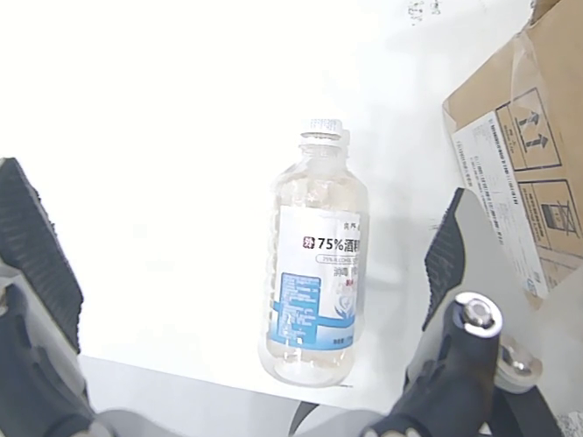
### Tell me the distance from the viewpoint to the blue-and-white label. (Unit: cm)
about 26.9 cm

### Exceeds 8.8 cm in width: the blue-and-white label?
nope

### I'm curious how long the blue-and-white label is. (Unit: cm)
about 9.0 cm

